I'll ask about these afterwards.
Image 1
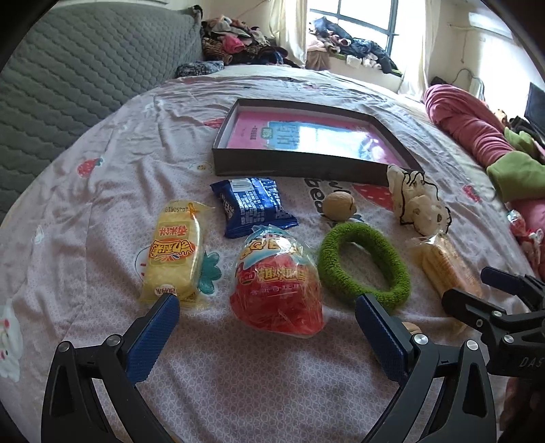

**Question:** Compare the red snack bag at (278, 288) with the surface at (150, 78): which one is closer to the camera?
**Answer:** the red snack bag at (278, 288)

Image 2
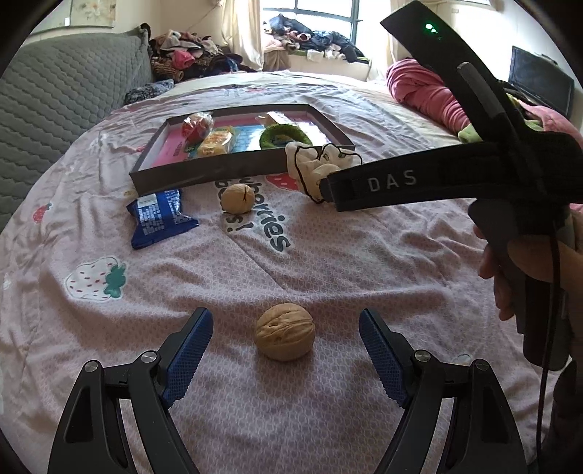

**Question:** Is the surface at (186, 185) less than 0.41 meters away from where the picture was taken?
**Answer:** yes

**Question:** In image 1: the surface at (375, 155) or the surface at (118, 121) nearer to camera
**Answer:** the surface at (375, 155)

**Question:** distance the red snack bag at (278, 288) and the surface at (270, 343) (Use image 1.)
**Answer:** about 0.05 meters

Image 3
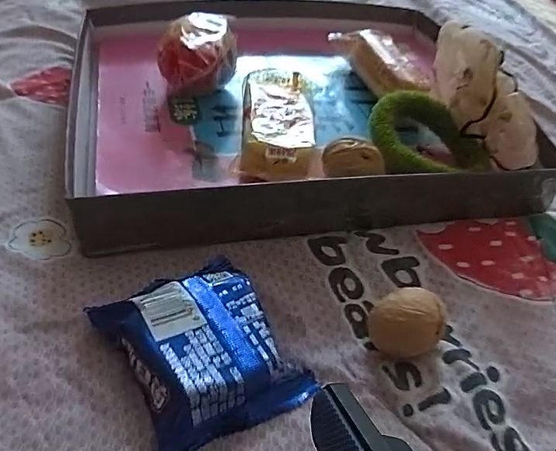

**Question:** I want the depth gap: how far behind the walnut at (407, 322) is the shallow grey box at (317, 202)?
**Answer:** about 0.05 meters

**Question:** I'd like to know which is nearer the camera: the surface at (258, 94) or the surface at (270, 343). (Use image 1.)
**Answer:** the surface at (270, 343)

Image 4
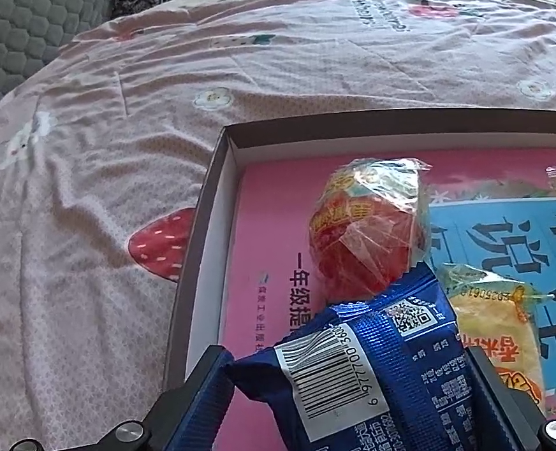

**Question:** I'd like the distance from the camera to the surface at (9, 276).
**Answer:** about 0.22 meters

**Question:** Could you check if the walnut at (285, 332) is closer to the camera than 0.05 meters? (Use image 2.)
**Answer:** no

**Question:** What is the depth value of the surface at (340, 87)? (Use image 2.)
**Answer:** about 0.79 meters

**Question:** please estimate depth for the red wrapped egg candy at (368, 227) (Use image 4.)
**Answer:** about 0.14 meters

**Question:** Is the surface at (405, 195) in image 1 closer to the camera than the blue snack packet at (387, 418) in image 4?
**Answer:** no

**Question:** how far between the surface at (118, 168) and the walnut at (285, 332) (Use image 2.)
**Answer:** about 0.39 meters

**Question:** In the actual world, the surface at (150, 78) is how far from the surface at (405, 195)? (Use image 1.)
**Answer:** about 1.07 meters

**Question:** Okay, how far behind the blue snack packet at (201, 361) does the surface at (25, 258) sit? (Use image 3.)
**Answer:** about 0.04 meters

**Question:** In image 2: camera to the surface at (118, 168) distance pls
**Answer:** about 0.29 meters

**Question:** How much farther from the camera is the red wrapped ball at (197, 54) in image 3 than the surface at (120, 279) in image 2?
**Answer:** 0.12 meters

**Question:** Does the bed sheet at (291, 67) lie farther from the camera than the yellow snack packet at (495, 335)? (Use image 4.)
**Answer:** yes

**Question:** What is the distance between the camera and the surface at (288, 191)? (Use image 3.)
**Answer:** about 0.22 meters

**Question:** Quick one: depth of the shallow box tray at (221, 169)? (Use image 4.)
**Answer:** about 0.22 meters

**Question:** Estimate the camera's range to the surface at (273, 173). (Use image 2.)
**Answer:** about 0.28 meters

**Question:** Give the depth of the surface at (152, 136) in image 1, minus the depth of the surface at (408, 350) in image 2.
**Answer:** 0.24 meters

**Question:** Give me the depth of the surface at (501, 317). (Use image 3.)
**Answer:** about 0.22 meters

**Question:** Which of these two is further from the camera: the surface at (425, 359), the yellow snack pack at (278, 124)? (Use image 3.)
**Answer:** the yellow snack pack at (278, 124)

